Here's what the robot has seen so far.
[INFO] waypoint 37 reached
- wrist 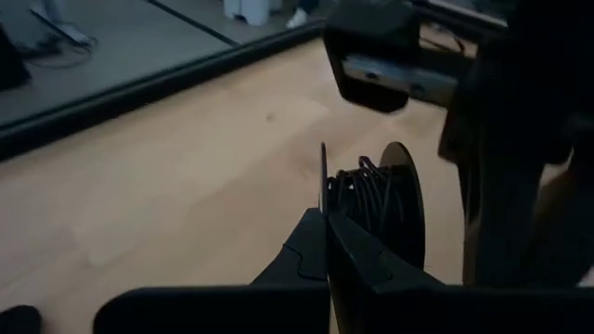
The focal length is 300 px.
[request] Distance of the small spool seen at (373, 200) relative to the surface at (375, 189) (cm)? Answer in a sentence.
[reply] It's about 0.5 cm.
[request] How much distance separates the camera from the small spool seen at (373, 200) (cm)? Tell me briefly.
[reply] Somewhere near 12.5 cm.
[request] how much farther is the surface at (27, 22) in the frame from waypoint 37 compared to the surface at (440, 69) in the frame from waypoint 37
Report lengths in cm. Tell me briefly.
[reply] 192.8 cm more distance.
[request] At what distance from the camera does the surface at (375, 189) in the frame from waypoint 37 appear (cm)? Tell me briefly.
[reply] About 12.7 cm.
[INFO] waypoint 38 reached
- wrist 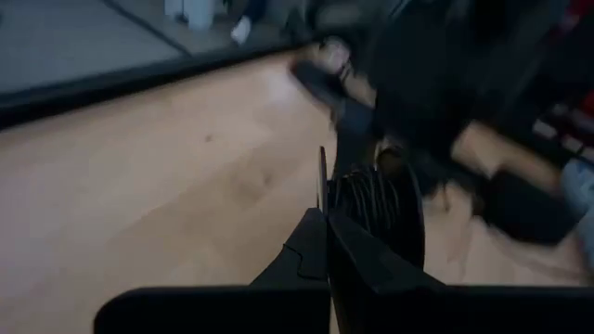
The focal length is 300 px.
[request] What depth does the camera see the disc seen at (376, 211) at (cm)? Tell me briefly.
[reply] 12.5 cm, roughly.
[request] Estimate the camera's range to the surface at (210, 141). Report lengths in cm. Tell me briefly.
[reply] Close to 28.4 cm.
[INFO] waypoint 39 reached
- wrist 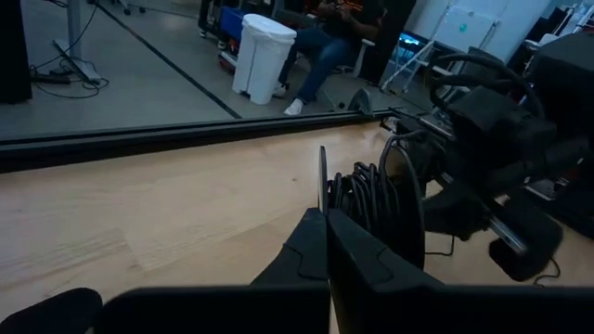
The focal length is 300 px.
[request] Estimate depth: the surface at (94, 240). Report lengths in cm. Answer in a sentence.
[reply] The camera is 19.8 cm from the surface at (94, 240).
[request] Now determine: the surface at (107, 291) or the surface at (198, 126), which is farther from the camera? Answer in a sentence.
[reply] The surface at (198, 126) is more distant.
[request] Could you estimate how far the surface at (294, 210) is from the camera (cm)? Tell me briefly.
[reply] 29.7 cm or so.
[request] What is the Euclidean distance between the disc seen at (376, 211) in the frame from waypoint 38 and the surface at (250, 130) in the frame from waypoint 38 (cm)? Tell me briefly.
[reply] Looks like 21.5 cm.
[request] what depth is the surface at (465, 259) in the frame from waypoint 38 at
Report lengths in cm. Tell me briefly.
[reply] Maybe 27.2 cm.
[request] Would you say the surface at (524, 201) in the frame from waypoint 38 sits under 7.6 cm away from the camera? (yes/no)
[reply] no
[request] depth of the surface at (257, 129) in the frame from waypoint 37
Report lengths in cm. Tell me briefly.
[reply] Somewhere near 28.3 cm.
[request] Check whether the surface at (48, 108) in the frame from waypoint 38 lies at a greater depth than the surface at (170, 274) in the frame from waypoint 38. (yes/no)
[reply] yes
